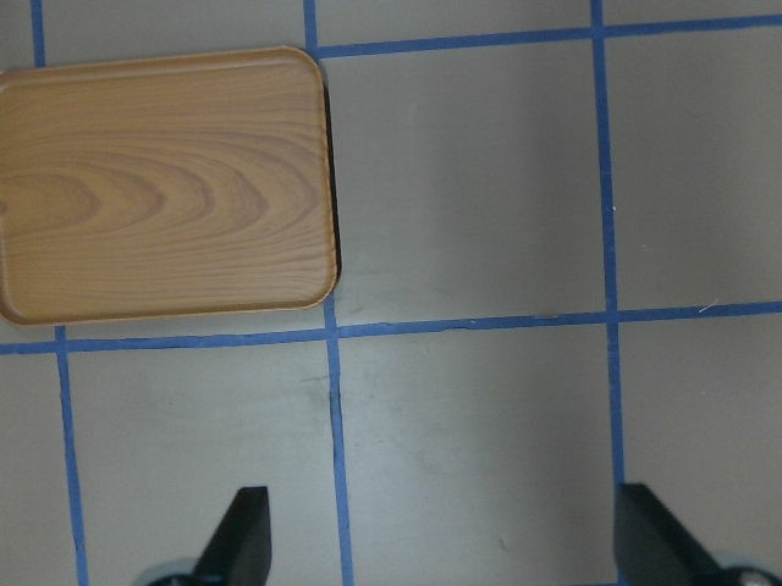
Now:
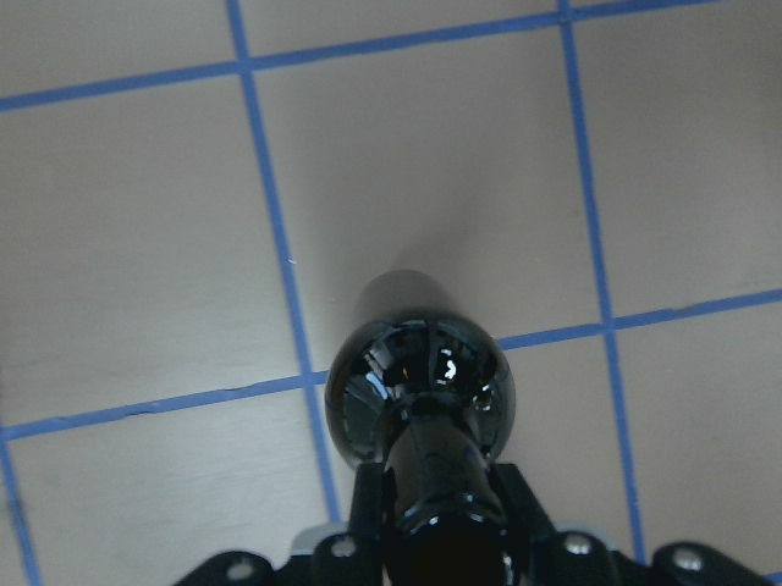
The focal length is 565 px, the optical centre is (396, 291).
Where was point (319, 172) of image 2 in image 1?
[649, 132]
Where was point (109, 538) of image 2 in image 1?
[412, 438]
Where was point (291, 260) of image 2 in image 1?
[612, 208]
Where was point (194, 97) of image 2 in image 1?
[549, 55]
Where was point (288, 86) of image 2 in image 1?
[633, 53]
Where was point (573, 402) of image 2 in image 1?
out of view
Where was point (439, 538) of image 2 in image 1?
moved
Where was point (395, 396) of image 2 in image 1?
out of view
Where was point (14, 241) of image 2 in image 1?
[375, 164]
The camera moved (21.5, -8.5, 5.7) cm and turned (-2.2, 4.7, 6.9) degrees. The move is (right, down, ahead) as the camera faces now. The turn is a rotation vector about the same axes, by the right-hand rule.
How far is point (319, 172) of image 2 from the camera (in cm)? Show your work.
Match in image 1: (649, 132)
Lens distortion: small
With the camera's turn undone = (649, 132) rotated by (2.2, -4.7, -6.9) degrees = (577, 88)
Disparity in x = 577 - 319 = 258 px
Pixels from centre = 577 - 396 = 181 px
Depth = (focal length × move right - pixels from centre × move ahead) / disparity = (565 × 21.5 - 181 × 5.7) / 258 = (12147.5 - 1031.7) / 258 = 11115.8 / 258 = 43.1 cm
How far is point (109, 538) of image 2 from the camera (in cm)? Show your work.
Match in image 1: (412, 438)
Lens distortion: small
With the camera's turn undone = (412, 438) rotated by (2.2, -4.7, -6.9) degrees = (382, 415)
Disparity in x = 382 - 109 = 273 px
Pixels from centre = 382 - 396 = -14 px
Depth = (focal length × move right - pixels from centre × move ahead) / disparity = (565 × 21.5 - (-14) × 5.7) / 273 = (12147.5 - (-79.8)) / 273 = 12227.3 / 273 = 44.8 cm
